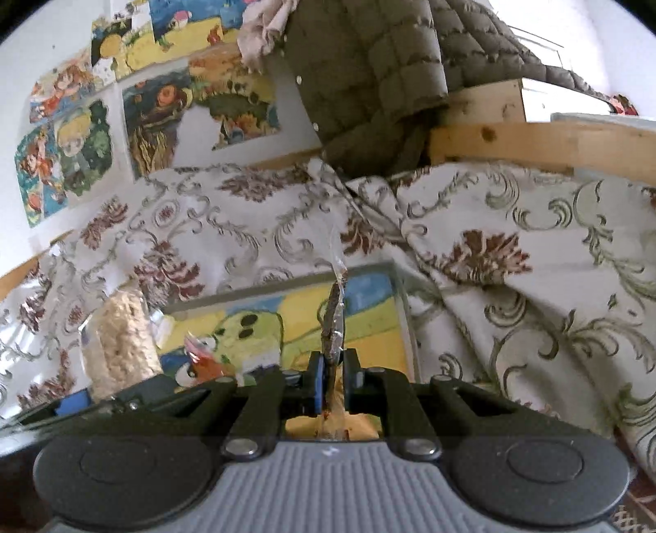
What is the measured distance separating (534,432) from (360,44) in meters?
0.70

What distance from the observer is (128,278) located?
45.3 centimetres

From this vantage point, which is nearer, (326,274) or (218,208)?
(326,274)

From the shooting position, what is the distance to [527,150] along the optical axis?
31.5 cm

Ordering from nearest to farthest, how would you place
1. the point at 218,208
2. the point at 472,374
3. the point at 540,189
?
the point at 472,374 < the point at 540,189 < the point at 218,208

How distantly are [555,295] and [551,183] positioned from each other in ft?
0.58

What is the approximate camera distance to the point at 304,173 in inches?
30.84

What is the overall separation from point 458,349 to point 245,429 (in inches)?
8.45

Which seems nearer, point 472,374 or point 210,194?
point 472,374

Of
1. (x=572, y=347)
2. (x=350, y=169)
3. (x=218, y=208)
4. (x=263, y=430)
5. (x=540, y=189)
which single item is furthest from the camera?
(x=350, y=169)

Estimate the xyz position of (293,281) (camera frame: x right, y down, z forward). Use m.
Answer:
(-0.049, -0.004, 0.386)

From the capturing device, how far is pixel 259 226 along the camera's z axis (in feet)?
1.69

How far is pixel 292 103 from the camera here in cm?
89.6

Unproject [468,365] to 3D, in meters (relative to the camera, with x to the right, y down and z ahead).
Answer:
(0.109, 0.064, 0.220)

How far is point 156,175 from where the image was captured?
645 millimetres

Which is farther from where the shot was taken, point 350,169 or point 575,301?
point 350,169

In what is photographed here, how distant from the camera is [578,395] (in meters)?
0.15

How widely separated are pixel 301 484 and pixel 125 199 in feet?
2.54

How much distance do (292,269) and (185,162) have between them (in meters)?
0.71

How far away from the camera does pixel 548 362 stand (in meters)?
0.18

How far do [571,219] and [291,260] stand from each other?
0.39 metres

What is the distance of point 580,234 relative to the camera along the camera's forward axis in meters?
0.20

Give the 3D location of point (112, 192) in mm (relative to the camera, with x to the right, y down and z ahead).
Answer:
(-765, -323, 824)
